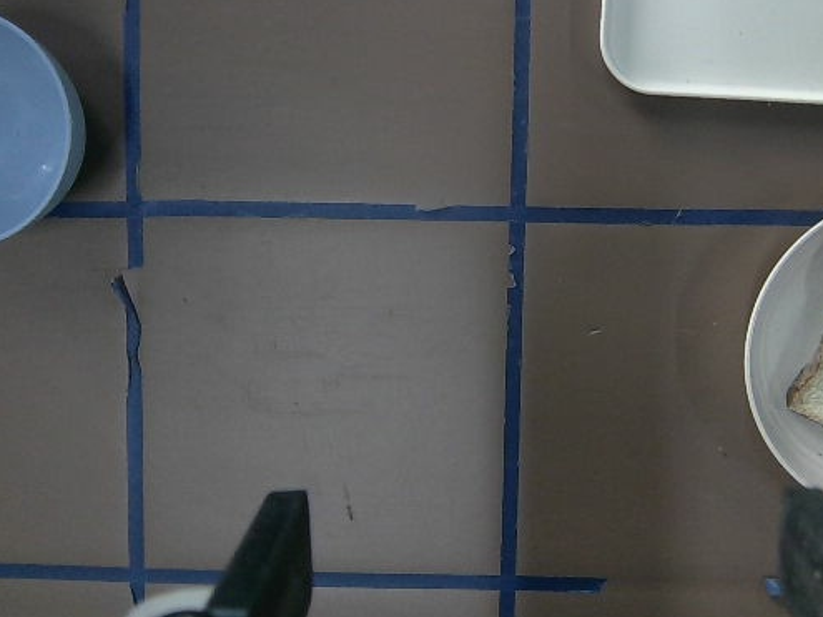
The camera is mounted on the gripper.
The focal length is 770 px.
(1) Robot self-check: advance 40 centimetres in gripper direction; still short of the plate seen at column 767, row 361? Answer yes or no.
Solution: No
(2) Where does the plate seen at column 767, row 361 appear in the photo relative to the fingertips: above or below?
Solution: Above
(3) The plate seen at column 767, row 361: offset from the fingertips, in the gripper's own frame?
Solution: Right 16.3 centimetres, down 5.7 centimetres, forward 31.0 centimetres
